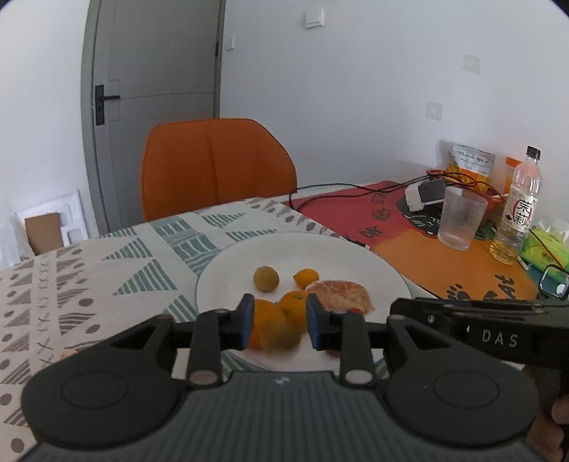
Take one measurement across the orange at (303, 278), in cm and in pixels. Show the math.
Real size ~ 2.4 cm
Endpoints: (297, 283), (315, 270)
Size in pixels = sqrt((315 - 297)**2 + (283 - 270)**2) = 22 px
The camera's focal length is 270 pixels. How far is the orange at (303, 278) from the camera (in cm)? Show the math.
Distance = focal length * real size / size in pixels = 270 * 2.4 / 22 = 29.5 cm
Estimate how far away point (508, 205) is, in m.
0.349
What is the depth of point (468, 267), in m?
0.358
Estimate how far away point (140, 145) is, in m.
1.330
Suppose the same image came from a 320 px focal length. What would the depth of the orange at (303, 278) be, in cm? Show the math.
Distance = focal length * real size / size in pixels = 320 * 2.4 / 22 = 34.9 cm
